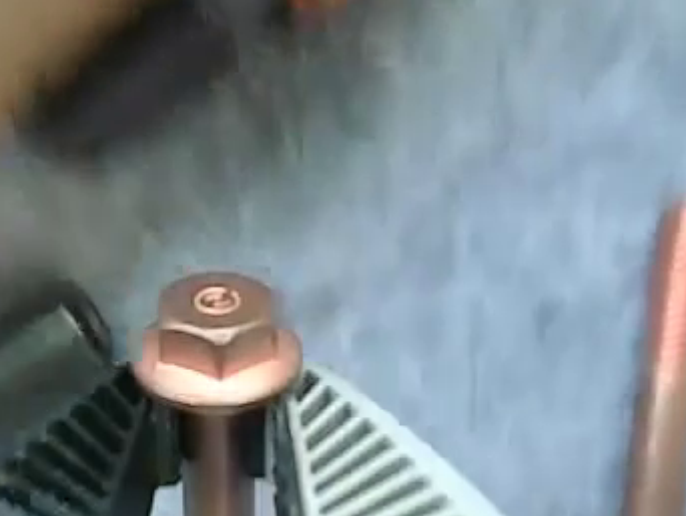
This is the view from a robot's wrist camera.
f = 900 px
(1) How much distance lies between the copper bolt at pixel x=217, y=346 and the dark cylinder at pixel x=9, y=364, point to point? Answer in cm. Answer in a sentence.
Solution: The distance is about 6.6 cm.
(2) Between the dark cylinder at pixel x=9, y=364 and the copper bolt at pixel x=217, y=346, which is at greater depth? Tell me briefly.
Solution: Looks like the dark cylinder.
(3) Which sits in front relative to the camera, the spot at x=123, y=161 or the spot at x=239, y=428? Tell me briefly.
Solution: The spot at x=239, y=428.
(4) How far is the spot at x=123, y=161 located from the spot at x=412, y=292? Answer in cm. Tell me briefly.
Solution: Just about 6.0 cm.
